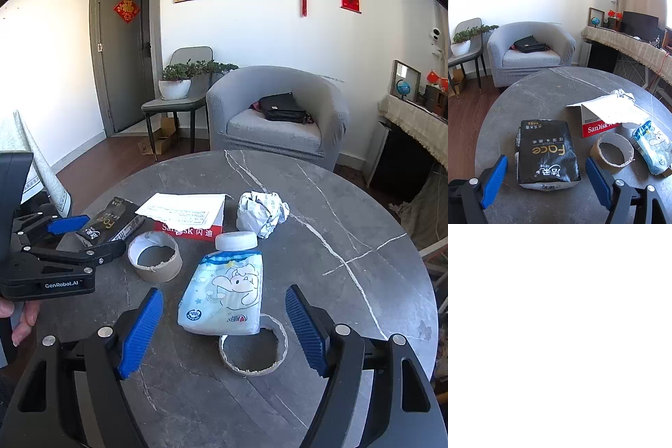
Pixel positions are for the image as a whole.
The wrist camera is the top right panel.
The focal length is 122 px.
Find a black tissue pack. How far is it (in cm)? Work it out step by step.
Location: (547, 152)
Opposite edges: (514, 158), (574, 151)
Size in pixels = √((574 − 514)² + (158 − 151)²) = 60 px
True size ≈ 5.7 cm
Distance = focal length × true size ÷ size in pixels = 122 × 5.7 ÷ 60 = 11.6 cm
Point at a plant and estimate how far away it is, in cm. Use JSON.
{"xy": [463, 48], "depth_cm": 80.9}
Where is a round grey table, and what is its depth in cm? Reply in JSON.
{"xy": [551, 218], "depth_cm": 8.7}
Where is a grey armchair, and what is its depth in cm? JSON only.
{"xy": [531, 52], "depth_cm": 93.7}
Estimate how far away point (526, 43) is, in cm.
98.5
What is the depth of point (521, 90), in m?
0.219
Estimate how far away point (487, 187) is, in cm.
6.8
